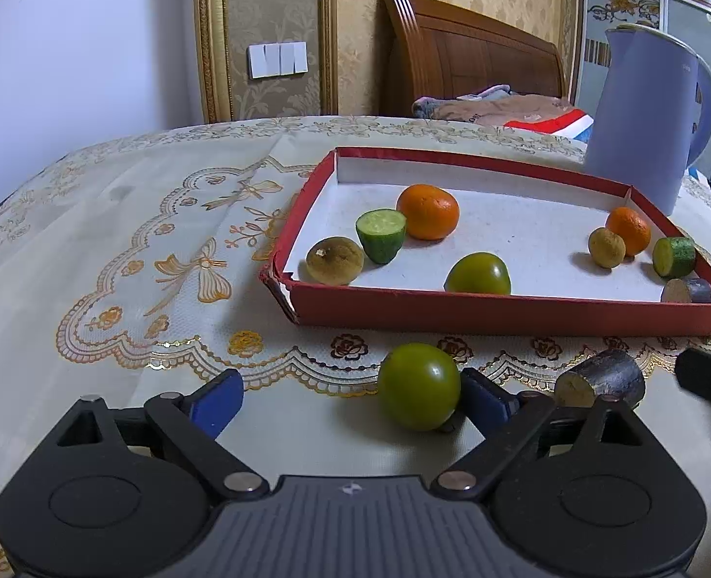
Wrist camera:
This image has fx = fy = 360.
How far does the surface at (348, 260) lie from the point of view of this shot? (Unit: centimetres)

19.7 cm

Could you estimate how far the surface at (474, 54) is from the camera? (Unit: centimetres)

124.5 cm

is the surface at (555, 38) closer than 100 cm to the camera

no

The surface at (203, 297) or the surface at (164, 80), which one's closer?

the surface at (203, 297)

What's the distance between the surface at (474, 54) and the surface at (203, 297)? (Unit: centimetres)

155.8 cm

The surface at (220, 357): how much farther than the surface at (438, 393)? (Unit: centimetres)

5.0 cm

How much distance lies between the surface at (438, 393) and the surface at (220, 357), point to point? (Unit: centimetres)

10.8 cm

